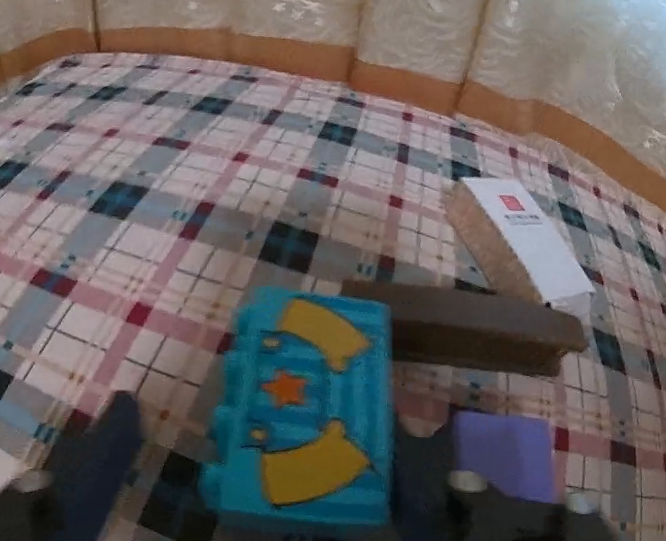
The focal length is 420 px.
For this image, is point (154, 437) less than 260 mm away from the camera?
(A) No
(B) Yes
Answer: B
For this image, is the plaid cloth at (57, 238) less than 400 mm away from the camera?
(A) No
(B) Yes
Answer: B
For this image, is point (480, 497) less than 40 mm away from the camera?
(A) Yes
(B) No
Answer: B
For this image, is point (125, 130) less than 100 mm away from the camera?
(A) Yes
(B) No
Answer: B
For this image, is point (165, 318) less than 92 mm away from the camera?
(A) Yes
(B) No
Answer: B
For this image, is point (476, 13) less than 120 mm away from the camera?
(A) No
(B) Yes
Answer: A
